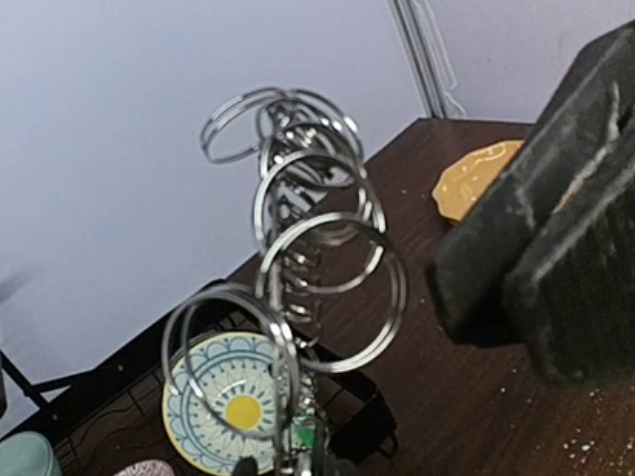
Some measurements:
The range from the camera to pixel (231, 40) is 0.662 m.
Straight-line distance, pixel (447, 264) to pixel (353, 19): 0.801 m.
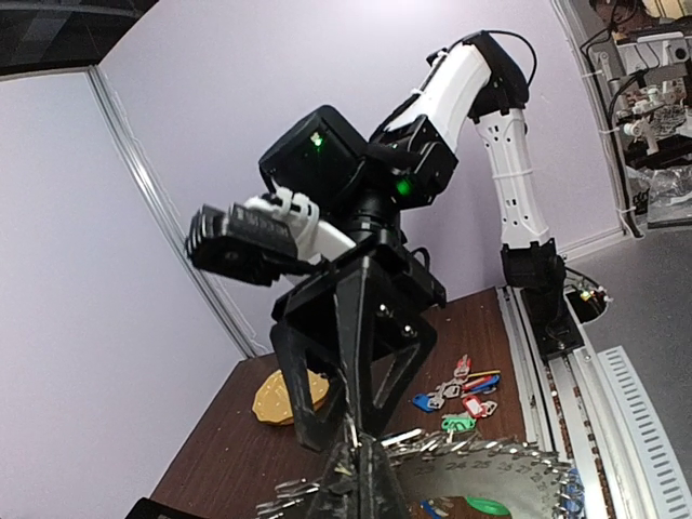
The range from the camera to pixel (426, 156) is 0.275 m.
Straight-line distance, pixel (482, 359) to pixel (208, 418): 0.625 m.
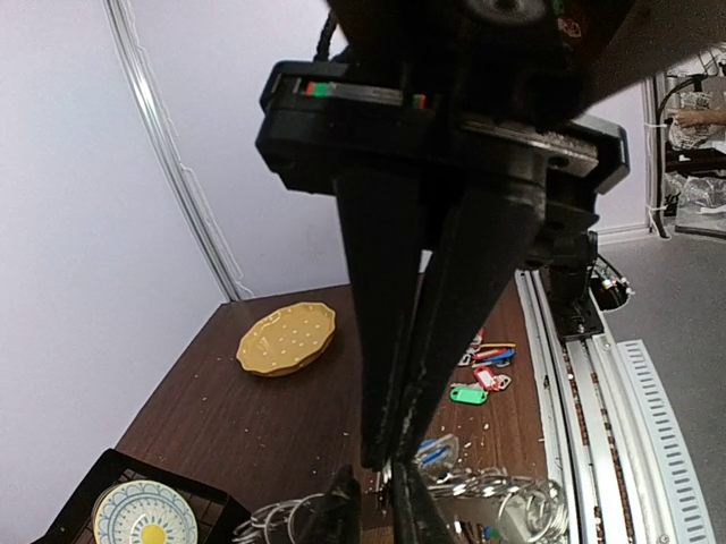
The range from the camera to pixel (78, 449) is 0.478 m.
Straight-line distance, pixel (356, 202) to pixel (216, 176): 0.845 m.
